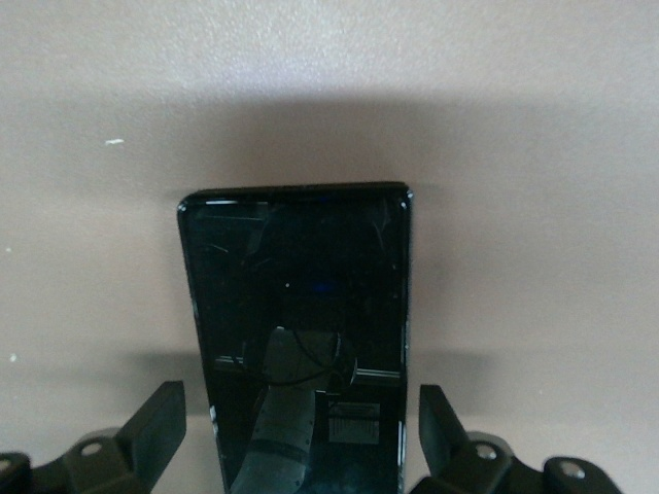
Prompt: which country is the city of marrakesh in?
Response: marrakesh is in morocco.

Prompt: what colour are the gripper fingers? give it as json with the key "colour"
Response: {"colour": "black"}

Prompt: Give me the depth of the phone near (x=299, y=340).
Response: about 13.0 centimetres

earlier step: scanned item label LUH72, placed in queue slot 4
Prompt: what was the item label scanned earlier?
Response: LUH72

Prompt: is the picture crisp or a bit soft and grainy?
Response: a bit soft and grainy

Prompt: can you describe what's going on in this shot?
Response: a dark, glossy phone lies on a plain pale surface, with its lower end cut off by the bottom of the photo. two black gripper fingers sit on either side of it, and the shiny face shows a reflection of what looks like the robot arm above.

